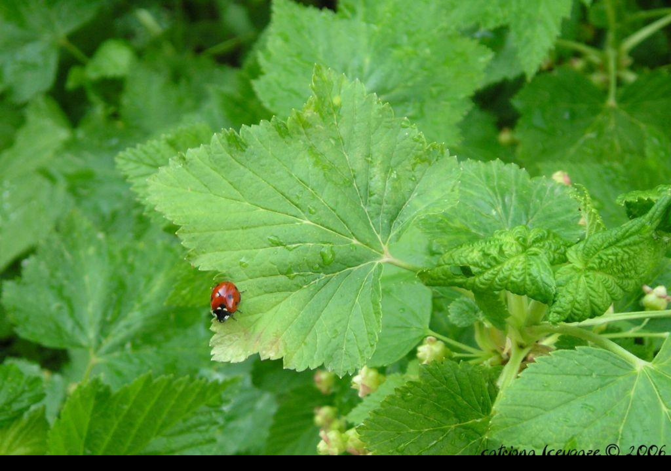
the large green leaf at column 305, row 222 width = 5.1cm
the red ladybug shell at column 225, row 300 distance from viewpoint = 15.8cm
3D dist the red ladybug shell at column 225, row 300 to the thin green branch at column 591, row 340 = 6.2cm
